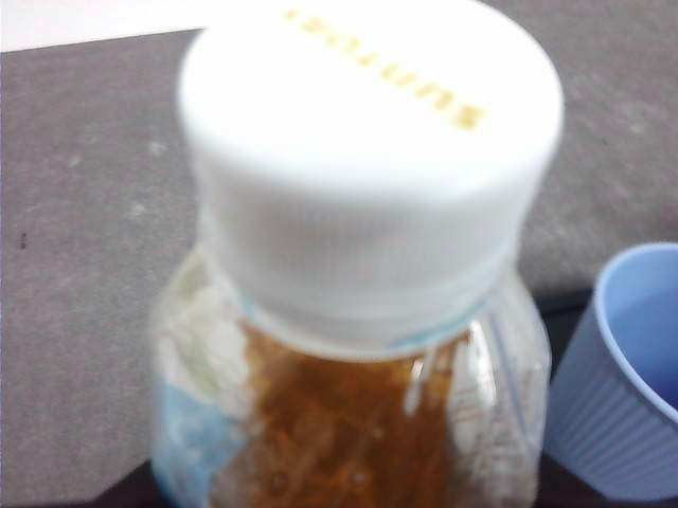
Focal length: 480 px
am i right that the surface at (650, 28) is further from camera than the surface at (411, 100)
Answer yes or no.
yes

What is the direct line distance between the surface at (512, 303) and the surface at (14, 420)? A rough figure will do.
29 centimeters

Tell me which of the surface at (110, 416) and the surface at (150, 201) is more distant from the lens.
the surface at (150, 201)

